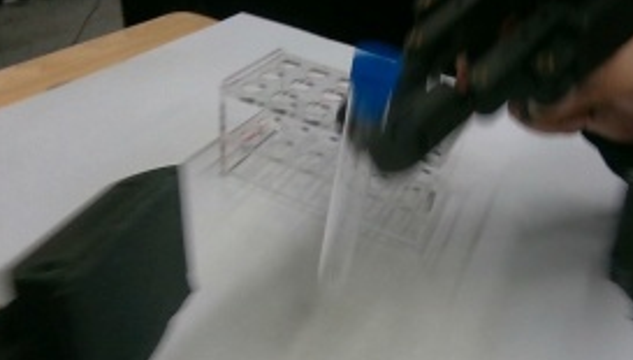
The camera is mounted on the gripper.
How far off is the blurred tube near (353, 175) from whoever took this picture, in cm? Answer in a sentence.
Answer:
Looking through the camera, the blurred tube near (353, 175) is about 19.0 cm away.
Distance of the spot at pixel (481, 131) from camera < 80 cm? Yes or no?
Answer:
yes
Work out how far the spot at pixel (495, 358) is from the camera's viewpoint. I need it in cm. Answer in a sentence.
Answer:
In this image, the depth of the spot at pixel (495, 358) is roughly 26.4 cm.
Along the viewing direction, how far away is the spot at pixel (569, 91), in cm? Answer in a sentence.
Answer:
In camera coordinates, the spot at pixel (569, 91) has a depth of 17.7 cm.
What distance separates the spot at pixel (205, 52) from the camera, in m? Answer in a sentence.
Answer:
The distance from the camera to the spot at pixel (205, 52) is 0.545 m.
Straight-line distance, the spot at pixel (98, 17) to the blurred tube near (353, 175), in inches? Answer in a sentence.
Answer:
The direct distance between the spot at pixel (98, 17) and the blurred tube near (353, 175) works out to 88.5 in.
